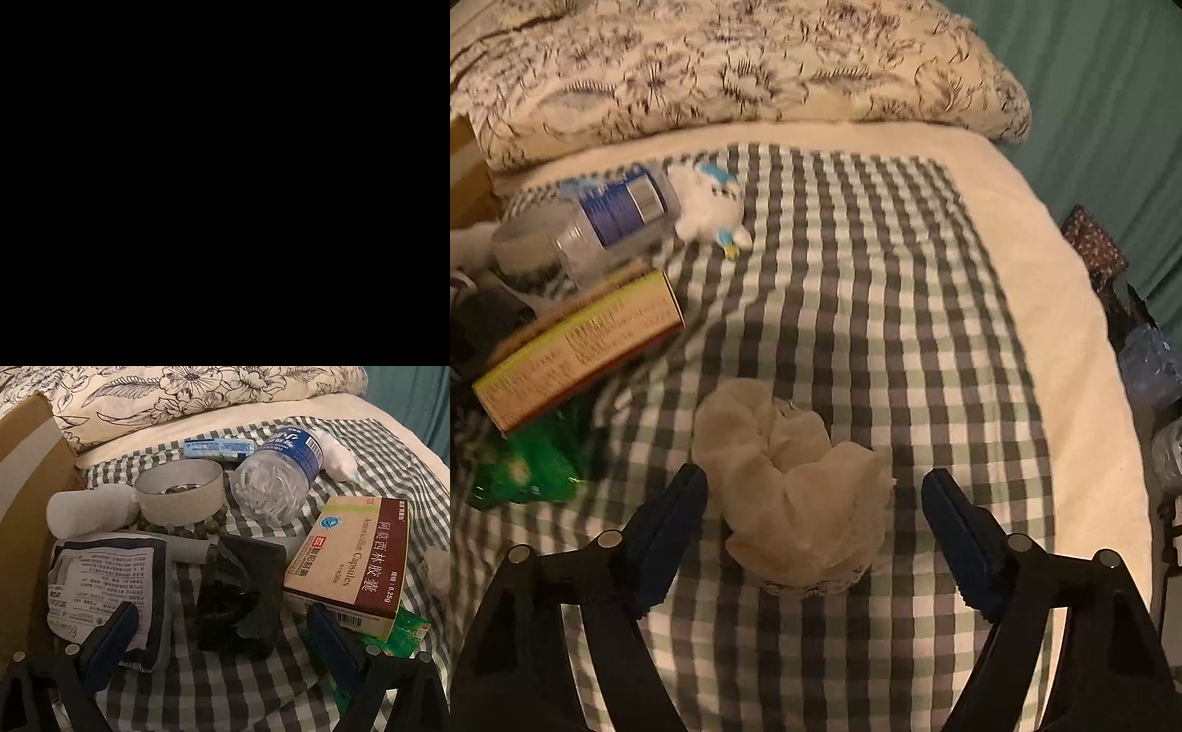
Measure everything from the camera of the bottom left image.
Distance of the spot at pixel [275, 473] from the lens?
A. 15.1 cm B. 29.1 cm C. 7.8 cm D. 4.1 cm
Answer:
A
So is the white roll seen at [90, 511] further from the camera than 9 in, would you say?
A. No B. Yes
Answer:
A
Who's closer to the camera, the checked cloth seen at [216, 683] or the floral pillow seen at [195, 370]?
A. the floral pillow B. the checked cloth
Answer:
B
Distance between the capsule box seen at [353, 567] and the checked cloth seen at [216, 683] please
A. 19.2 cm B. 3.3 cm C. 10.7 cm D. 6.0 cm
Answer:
C
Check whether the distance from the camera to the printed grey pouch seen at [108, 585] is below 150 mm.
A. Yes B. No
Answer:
A
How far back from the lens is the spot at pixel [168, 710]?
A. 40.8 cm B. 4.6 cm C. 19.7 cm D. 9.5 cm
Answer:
D
